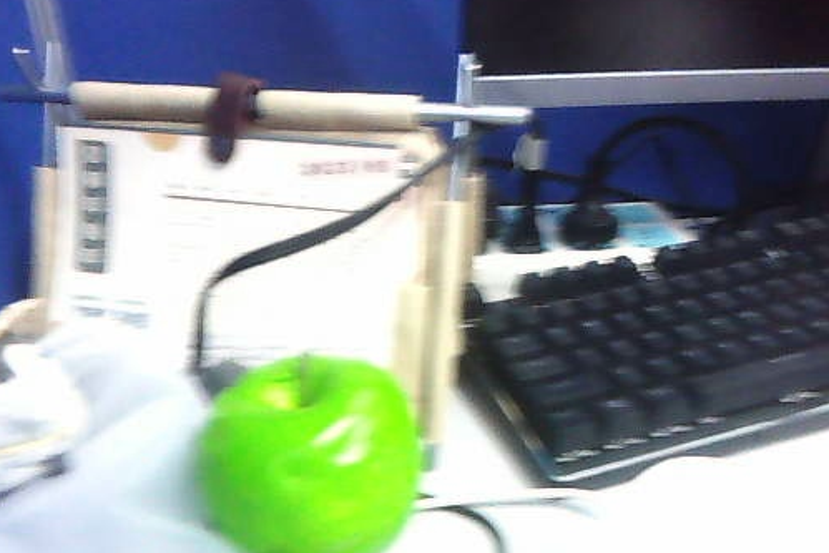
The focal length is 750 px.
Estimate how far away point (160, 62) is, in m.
0.489
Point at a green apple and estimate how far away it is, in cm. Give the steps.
Position in the image: (311, 465)
Edge pixels: (198, 457), (419, 482)
Size in pixels = sqrt((419 - 198)**2 + (482 - 457)**2) = 222 px
Real size ~ 7.7 cm
Distance from the camera = focal length * real size / size in pixels = 750 * 7.7 / 222 = 26.0 cm
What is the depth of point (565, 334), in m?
0.366
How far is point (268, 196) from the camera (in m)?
0.331
